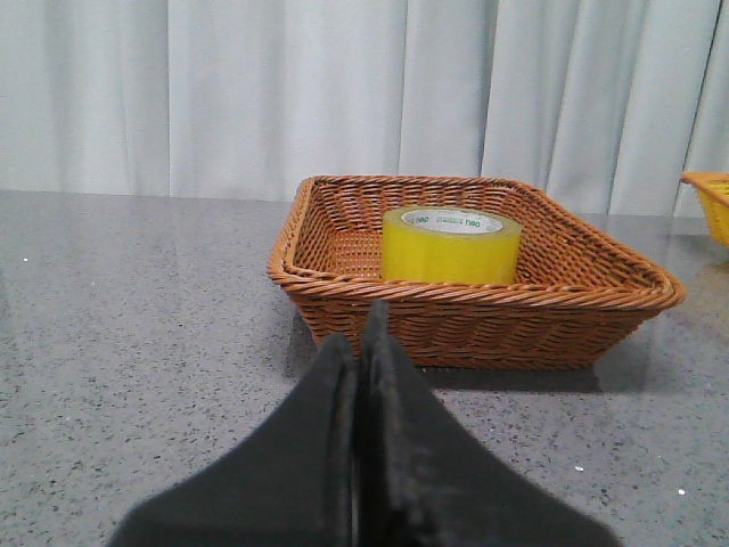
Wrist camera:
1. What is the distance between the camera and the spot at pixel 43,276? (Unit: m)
0.482 meters
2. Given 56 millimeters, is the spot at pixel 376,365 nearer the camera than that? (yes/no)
no
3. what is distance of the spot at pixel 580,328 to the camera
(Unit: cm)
32.1 centimeters
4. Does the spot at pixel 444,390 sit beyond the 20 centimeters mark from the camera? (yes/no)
yes
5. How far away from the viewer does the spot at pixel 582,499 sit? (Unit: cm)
24.7 centimeters
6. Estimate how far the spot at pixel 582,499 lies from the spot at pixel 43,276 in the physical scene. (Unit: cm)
44.7 centimeters
